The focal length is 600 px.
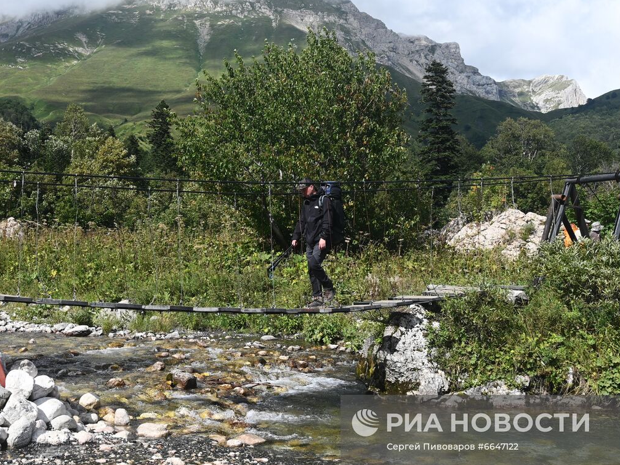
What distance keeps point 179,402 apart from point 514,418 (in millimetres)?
4835

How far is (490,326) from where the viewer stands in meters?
9.34

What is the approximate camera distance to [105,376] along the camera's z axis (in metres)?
10.5

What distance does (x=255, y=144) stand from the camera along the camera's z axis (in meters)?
20.0

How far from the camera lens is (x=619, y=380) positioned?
8.50 metres

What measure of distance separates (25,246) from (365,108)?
11729mm

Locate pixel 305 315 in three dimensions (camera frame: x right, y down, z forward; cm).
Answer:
(-10, 196, 1433)

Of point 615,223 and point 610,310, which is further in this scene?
point 615,223

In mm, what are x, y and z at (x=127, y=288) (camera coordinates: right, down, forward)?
(-4845, 1494, 16302)

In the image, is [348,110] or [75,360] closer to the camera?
[75,360]

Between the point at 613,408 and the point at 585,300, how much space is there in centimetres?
204

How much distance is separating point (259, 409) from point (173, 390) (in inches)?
63.8

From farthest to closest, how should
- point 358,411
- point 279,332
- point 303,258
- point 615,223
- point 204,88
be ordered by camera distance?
point 204,88 > point 303,258 > point 279,332 > point 615,223 > point 358,411

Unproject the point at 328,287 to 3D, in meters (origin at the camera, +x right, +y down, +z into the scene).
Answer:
(0.31, 0.93, 10.10)

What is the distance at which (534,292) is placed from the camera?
10235 millimetres

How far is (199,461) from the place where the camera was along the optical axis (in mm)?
6630

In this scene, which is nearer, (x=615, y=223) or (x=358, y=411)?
(x=358, y=411)

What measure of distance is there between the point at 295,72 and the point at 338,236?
11.8 m

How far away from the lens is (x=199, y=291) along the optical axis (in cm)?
1638

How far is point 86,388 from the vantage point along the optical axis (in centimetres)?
960

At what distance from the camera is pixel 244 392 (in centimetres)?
958

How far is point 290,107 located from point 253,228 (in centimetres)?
418

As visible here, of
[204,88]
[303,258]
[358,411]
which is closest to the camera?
[358,411]
